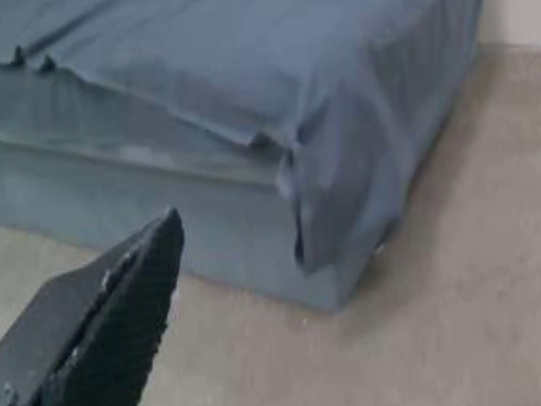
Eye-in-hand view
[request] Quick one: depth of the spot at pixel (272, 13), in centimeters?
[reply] Approximately 67.1cm.
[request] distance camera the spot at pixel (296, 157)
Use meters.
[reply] I'd estimate 0.511m.
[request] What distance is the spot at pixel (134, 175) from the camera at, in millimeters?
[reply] Roughly 803mm.
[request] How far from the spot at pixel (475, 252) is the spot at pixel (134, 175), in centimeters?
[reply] Best guess: 50.8cm.
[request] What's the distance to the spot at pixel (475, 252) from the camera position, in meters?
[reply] 0.731m from the camera.
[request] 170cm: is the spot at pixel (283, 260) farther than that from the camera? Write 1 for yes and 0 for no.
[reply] 0
